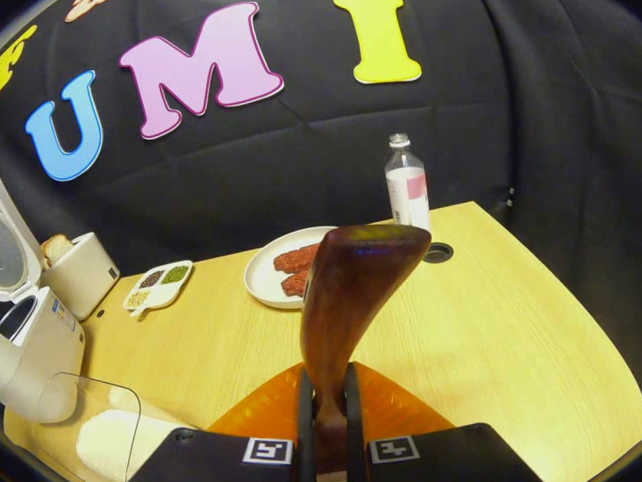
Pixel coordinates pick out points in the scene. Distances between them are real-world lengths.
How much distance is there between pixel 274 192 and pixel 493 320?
521 mm

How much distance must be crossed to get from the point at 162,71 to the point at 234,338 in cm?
64.1

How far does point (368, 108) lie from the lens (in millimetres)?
534

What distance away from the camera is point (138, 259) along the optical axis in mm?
694

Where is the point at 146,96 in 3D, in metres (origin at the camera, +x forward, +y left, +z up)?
(0.474, 0.407, 0.379)

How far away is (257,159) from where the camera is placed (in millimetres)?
581

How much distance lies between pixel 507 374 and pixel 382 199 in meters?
0.520

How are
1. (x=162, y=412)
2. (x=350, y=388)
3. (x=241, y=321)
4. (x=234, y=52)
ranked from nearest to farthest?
(x=350, y=388)
(x=162, y=412)
(x=241, y=321)
(x=234, y=52)

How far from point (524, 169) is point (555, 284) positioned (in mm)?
491

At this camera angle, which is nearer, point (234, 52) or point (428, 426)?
point (428, 426)

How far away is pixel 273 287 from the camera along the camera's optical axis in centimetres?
43.0

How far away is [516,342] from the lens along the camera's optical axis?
22.2 centimetres

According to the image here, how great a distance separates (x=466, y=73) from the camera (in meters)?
0.485

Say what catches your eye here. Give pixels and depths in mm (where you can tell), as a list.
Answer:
- toaster (82, 269)
- cooker (27, 347)
- bottle (406, 184): 377 mm

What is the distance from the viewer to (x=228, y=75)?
476 mm

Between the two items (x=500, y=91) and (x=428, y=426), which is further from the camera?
(x=500, y=91)

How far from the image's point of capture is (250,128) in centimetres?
54.4

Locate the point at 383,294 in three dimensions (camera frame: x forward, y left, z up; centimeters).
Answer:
(8.1, -1.9, -1.8)
